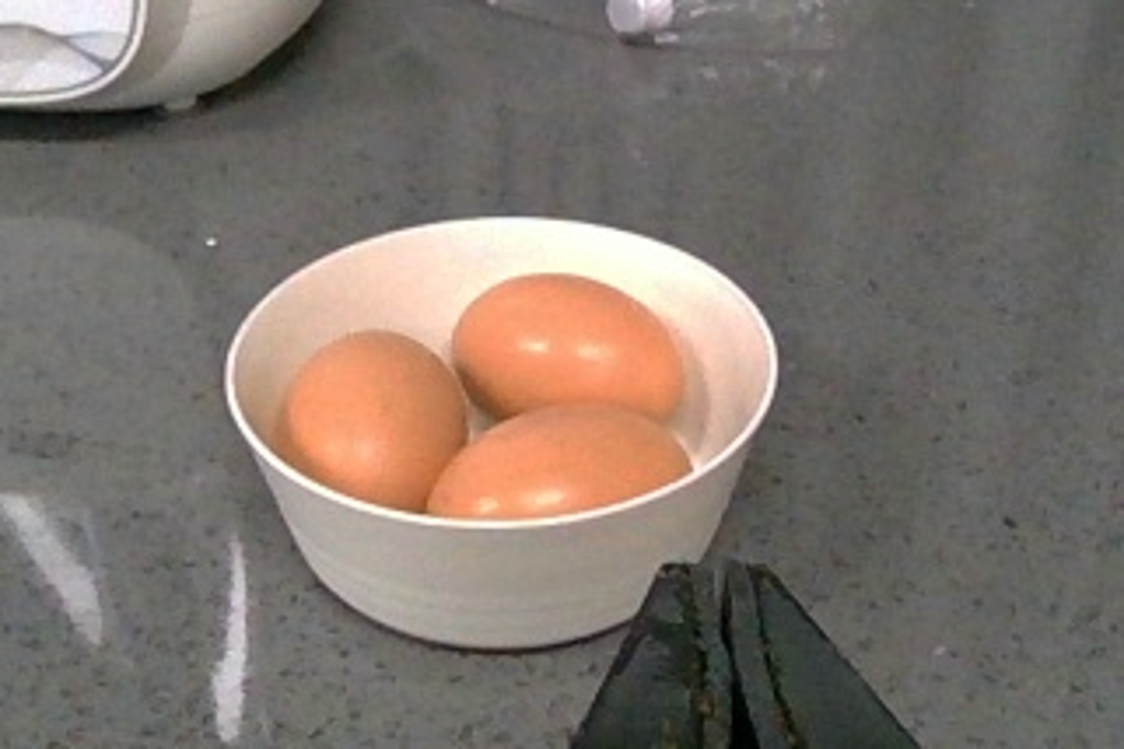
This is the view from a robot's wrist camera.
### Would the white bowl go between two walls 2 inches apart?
no

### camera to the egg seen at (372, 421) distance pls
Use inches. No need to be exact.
12 inches

